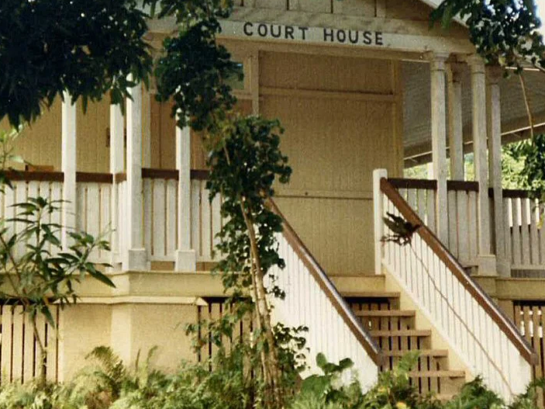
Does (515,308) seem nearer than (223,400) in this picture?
No

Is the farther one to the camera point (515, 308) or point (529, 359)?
point (515, 308)

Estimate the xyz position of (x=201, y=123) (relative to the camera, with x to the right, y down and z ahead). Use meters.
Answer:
(-0.57, -0.65, 9.55)

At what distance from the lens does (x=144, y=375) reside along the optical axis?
452 inches

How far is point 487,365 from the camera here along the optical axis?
11565mm

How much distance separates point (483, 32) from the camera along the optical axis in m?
11.0

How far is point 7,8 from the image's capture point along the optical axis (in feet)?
27.0

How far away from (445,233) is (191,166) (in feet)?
10.4

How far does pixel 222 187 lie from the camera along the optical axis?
956cm

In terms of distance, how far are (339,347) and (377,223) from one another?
344 centimetres

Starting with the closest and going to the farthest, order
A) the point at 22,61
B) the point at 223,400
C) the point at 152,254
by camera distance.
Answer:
the point at 22,61
the point at 223,400
the point at 152,254

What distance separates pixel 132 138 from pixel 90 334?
6.81ft

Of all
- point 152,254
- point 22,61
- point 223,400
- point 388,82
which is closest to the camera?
point 22,61

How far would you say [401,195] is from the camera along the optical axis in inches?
556

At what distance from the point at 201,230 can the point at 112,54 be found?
14.7 ft

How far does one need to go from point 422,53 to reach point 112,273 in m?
4.81

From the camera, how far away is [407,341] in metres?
12.7

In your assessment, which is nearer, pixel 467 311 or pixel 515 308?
pixel 467 311

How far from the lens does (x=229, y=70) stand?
9.61 metres

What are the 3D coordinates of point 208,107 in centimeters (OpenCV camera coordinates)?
(-50, -76, 948)

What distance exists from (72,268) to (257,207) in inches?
120

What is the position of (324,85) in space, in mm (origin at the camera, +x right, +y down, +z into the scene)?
(689, -1575, 16014)

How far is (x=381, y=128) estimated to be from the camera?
16320 millimetres
